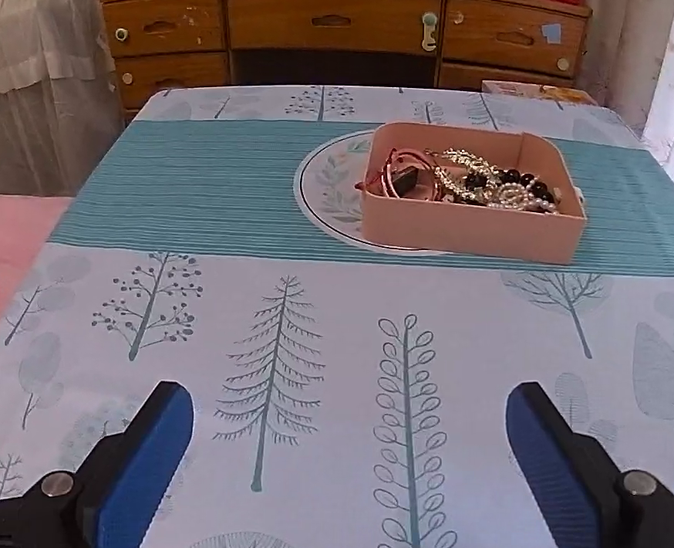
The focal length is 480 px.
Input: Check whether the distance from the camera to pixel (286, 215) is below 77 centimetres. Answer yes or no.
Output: Yes.
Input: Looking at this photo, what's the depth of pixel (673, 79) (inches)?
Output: The depth is 23.6 inches.
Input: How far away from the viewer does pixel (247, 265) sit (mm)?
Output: About 354 millimetres from the camera.
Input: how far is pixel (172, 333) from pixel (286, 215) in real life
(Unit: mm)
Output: Roughly 143 millimetres.
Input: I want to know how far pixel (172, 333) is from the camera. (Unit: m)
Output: Estimated at 0.307 metres.
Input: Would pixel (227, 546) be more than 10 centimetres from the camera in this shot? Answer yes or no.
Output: Yes.
